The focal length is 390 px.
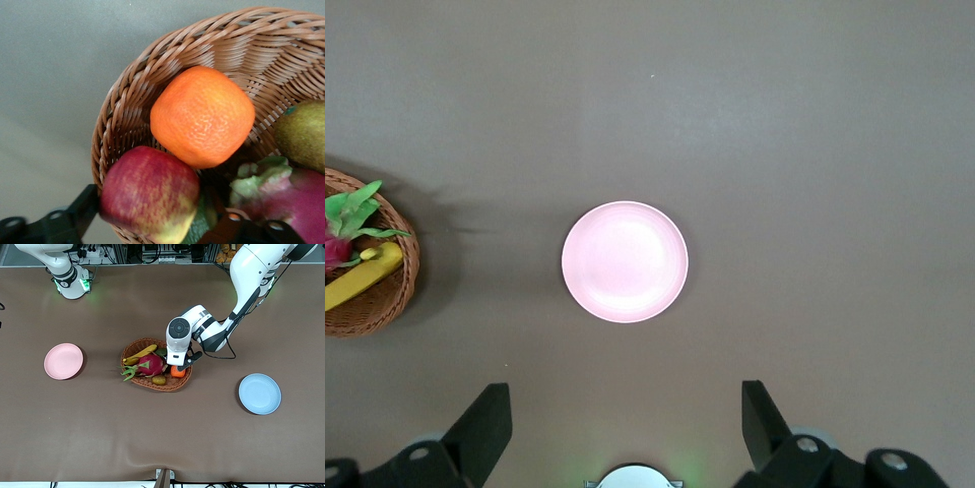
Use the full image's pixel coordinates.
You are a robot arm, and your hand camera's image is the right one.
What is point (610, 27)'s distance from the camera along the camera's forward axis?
0.561 metres

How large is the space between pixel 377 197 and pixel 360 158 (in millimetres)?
107

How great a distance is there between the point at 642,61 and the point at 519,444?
26.67 inches

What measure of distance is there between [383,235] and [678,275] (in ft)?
1.387

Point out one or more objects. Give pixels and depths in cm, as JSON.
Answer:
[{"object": "pink plate", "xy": [625, 263], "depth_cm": 62.8}]

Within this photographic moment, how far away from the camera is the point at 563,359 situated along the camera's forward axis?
668 millimetres

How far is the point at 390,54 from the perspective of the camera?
557 millimetres

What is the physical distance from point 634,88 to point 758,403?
0.537 metres

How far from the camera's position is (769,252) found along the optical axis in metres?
0.641

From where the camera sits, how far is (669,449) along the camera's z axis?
71.4 cm

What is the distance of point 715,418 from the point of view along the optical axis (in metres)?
0.703

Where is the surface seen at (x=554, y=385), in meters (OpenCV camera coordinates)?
(-0.168, 0.242, 0.678)

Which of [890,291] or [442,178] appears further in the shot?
[890,291]

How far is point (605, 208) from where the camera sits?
600 millimetres

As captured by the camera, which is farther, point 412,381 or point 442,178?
point 412,381

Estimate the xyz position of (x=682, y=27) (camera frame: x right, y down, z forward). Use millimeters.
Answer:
(43, -316, 564)

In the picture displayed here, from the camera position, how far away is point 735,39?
571 millimetres

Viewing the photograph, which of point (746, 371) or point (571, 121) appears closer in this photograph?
point (571, 121)
